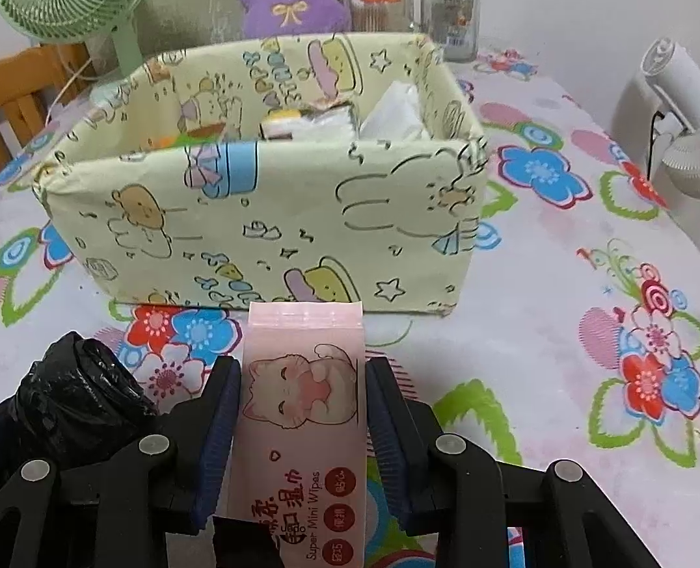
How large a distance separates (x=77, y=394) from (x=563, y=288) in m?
0.238

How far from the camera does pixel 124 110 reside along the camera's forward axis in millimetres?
199

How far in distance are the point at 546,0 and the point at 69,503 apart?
0.784 metres

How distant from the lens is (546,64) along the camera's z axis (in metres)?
0.582

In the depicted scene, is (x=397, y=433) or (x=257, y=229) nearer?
(x=397, y=433)

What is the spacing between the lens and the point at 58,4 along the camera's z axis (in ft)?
0.900

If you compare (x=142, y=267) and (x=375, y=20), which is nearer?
(x=142, y=267)

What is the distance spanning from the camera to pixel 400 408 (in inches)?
3.80

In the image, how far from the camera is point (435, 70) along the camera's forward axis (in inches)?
7.40

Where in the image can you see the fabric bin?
(265, 219)

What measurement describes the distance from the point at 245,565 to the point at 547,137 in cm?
38.6

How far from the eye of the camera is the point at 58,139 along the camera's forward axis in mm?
386

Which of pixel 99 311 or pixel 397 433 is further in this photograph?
pixel 99 311

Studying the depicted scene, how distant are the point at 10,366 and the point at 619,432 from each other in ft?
1.131

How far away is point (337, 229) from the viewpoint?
0.514 feet

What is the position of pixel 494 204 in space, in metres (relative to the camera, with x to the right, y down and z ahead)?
(0.101, -0.054, 0.261)

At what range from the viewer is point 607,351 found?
0.184 meters

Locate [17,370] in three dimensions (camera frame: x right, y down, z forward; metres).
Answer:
(-0.200, 0.057, 0.178)

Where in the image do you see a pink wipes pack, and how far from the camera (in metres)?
(304,427), 0.113 metres
